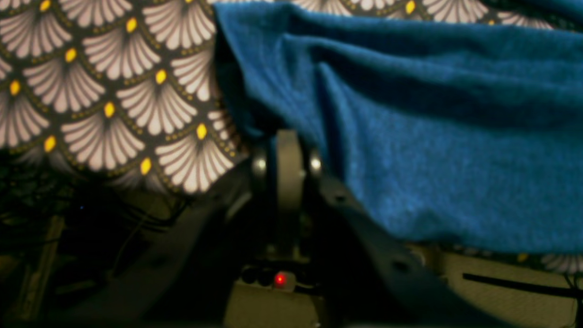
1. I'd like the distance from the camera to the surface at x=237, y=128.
12.0 cm
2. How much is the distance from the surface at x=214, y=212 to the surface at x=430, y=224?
8.9 cm
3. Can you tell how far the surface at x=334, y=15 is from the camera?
13.0 cm
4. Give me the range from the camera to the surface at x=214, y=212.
7.9 cm
